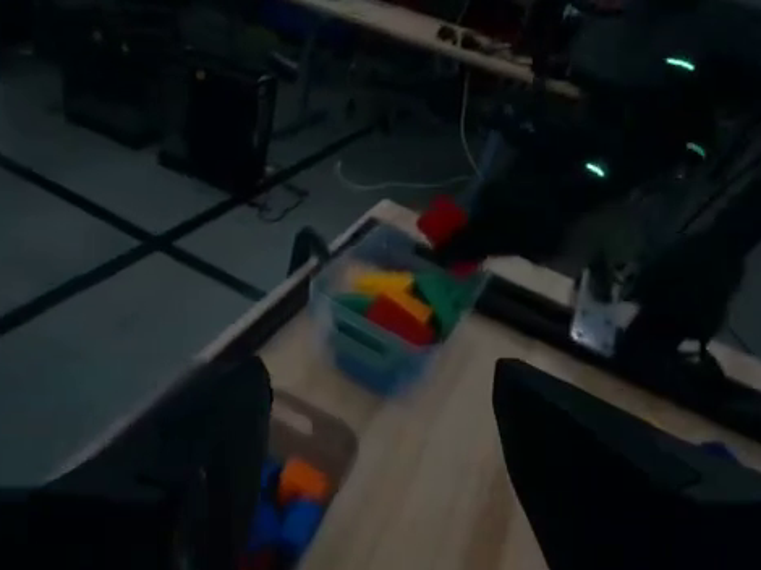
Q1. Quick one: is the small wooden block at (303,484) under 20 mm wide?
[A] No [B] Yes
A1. A

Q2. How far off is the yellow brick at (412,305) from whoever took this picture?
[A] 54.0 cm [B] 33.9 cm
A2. A

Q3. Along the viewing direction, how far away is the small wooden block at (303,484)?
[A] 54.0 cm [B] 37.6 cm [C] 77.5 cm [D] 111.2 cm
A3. B

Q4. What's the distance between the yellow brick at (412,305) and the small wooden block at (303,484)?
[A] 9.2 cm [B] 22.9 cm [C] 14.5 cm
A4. B

